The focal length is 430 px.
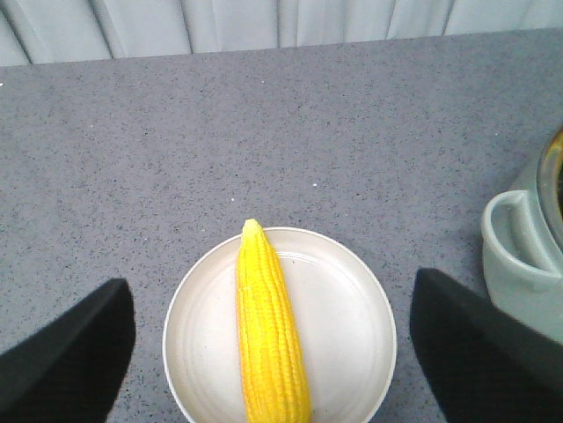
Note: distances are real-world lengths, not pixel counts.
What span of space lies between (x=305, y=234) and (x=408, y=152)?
177 mm

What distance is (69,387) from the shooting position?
0.085 m

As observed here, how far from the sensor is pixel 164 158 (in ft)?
1.738

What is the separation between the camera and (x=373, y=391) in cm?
33.8

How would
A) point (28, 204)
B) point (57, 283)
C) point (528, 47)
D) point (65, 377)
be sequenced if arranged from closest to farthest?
point (65, 377), point (57, 283), point (28, 204), point (528, 47)

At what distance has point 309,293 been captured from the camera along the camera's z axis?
0.403 m

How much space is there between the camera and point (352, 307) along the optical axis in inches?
15.28

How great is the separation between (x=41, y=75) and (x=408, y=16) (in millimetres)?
528

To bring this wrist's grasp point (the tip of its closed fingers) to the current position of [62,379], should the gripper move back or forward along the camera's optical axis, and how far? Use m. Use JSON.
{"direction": "back", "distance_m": 0.038}

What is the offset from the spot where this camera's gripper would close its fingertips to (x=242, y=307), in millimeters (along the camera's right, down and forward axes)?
(-24, 64, 241)

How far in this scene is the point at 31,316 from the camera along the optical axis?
1.372ft

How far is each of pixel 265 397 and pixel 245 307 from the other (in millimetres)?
70

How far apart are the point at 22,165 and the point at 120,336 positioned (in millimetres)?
508

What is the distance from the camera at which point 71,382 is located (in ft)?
0.282

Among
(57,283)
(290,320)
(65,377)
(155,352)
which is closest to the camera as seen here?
(65,377)

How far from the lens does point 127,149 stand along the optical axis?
54.2 cm

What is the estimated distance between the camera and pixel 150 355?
38.9cm

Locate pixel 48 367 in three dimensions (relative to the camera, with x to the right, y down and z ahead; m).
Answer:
(-0.039, 0.030, 0.077)

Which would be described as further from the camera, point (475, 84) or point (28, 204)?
point (475, 84)

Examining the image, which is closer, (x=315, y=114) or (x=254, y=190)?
(x=254, y=190)

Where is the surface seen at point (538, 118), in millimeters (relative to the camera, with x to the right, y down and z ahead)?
(319, -89, 528)

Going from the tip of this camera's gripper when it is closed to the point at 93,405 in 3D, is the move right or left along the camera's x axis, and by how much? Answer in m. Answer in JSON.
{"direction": "left", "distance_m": 0.039}

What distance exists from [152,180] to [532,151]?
43.4 centimetres

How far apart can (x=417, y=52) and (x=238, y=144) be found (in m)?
0.293

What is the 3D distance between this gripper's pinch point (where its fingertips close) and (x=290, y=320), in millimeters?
245

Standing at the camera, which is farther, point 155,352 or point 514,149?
point 514,149

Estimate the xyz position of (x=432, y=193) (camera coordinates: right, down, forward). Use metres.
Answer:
(0.173, 0.001, 0.474)
